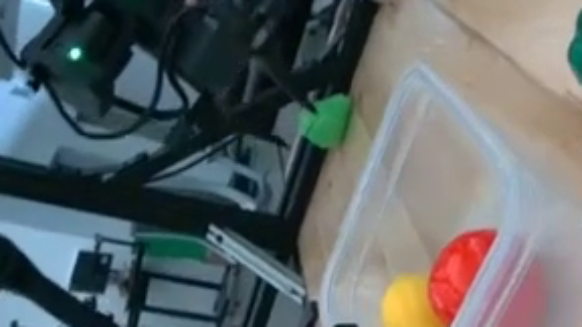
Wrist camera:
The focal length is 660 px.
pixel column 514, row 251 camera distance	23 cm
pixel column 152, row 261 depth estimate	484 cm
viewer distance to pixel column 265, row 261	76 cm
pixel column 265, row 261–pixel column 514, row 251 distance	55 cm
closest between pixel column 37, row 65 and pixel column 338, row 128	Pixel column 37, row 65
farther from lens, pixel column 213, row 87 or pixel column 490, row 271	Pixel column 213, row 87
